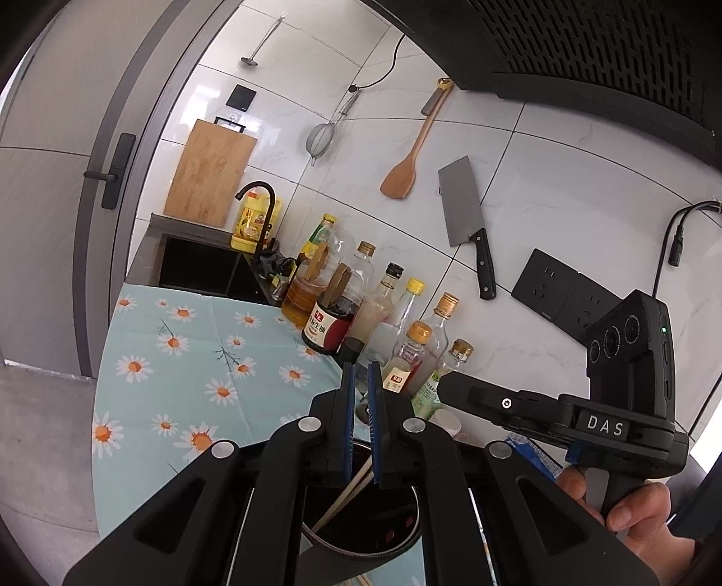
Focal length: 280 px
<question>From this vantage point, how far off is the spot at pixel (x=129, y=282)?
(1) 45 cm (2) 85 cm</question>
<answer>(1) 45 cm</answer>
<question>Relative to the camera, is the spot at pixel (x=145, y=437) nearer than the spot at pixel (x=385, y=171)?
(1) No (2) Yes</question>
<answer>(2) Yes</answer>
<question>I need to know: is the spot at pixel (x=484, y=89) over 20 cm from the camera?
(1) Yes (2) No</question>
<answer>(1) Yes</answer>
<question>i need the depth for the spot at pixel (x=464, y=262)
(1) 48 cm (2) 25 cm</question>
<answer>(1) 48 cm</answer>
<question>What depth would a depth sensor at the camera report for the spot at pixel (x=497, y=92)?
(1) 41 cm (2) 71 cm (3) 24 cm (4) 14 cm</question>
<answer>(1) 41 cm</answer>
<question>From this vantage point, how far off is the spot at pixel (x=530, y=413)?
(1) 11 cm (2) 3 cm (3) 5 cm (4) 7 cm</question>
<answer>(1) 11 cm</answer>
